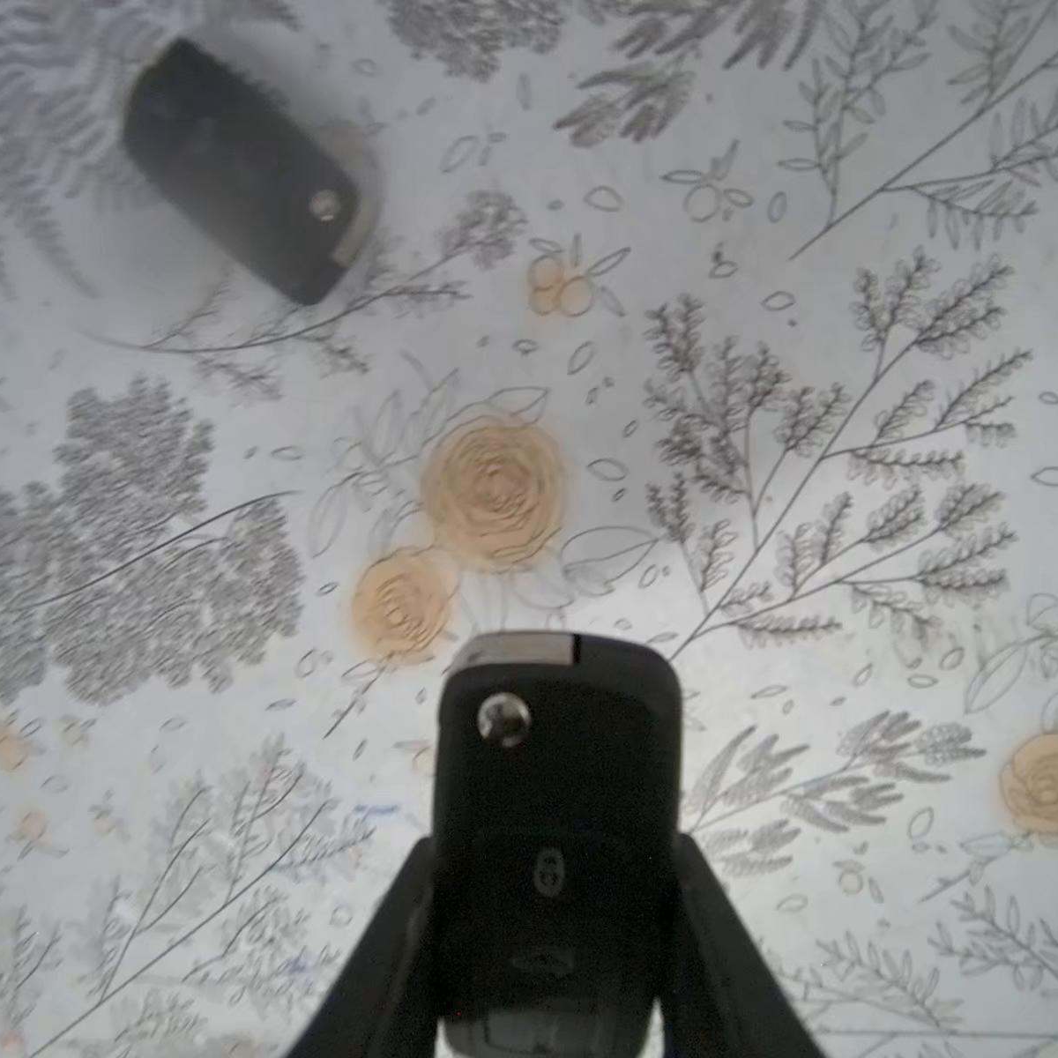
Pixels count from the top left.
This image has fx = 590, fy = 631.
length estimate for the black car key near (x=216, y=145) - 6.6cm
